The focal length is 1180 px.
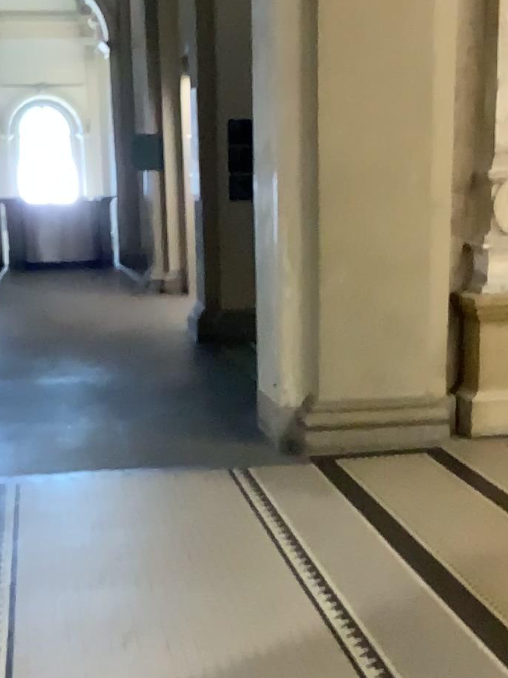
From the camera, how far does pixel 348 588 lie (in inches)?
163

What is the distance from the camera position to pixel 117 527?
4.82 meters

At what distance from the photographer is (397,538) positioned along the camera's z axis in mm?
4653

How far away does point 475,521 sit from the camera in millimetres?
4836

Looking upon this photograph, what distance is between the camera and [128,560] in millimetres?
4441

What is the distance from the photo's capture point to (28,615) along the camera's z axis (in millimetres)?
3923
